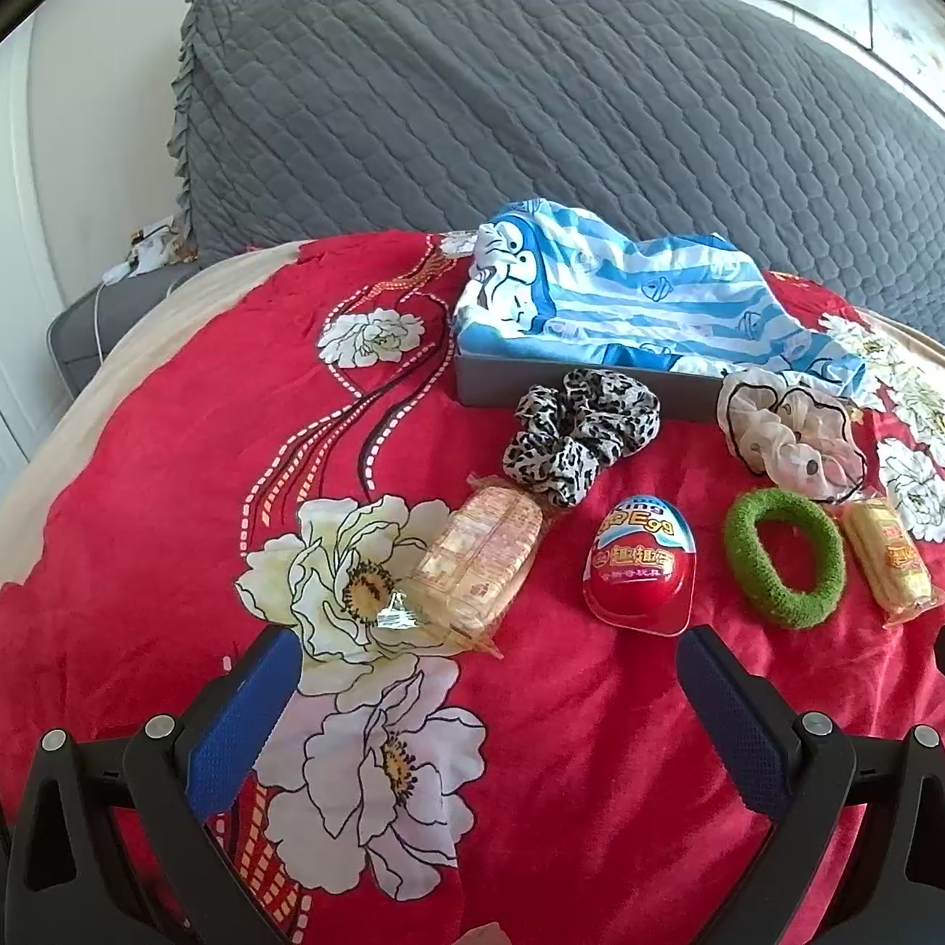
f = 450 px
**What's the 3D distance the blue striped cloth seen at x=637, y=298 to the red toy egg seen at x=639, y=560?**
34.9 cm

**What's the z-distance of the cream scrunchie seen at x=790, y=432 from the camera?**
21.4 cm

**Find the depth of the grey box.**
28.5 cm

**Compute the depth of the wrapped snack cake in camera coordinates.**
18.8 cm

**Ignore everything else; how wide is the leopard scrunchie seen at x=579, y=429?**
6.2 cm

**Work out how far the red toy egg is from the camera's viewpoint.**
17.9 cm

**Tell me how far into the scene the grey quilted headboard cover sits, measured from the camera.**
48.8 cm

